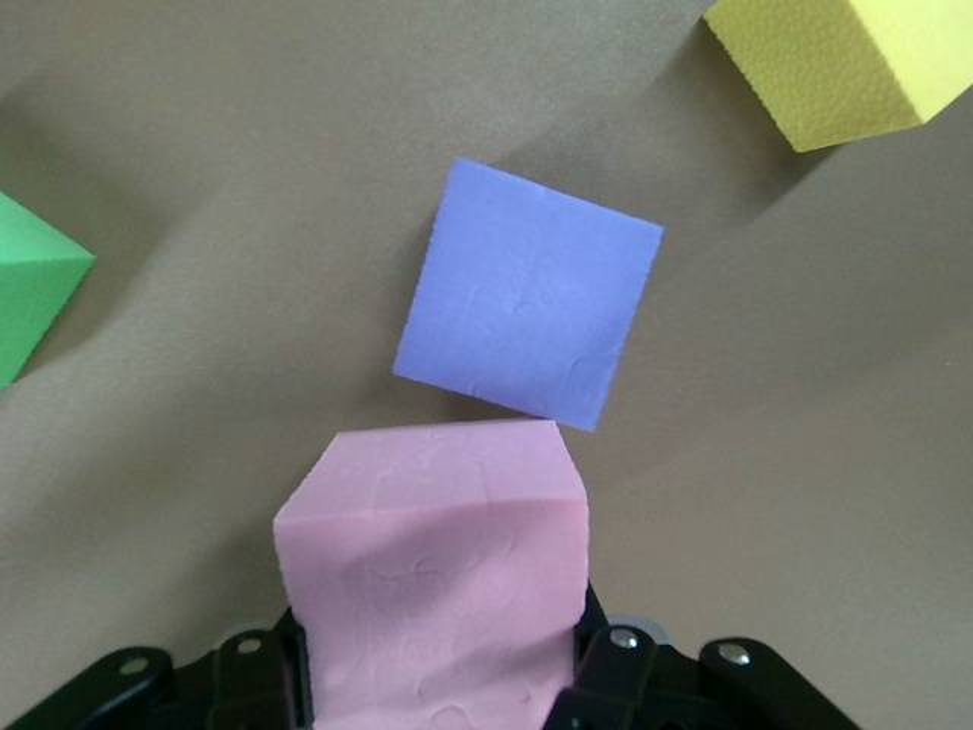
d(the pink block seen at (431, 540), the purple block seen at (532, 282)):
7.3 cm
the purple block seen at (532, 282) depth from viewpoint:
15.4 cm
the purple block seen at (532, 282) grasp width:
5.7 cm
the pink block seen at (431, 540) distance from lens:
11.1 cm
